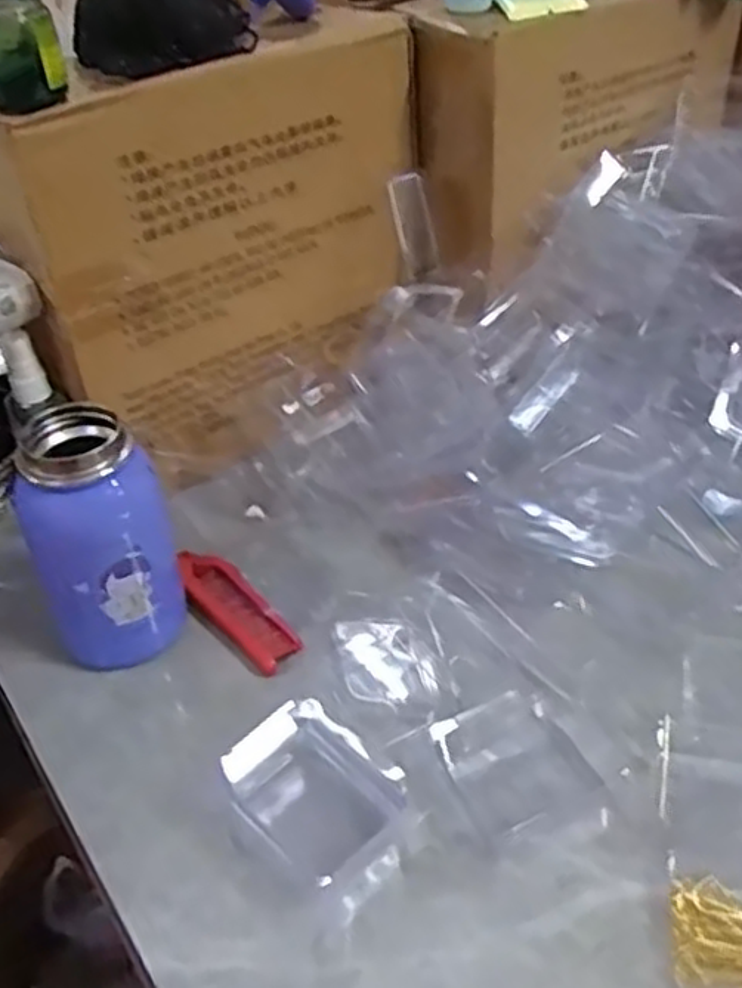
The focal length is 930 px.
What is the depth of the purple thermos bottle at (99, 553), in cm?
50.3
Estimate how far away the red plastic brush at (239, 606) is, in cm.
55.2
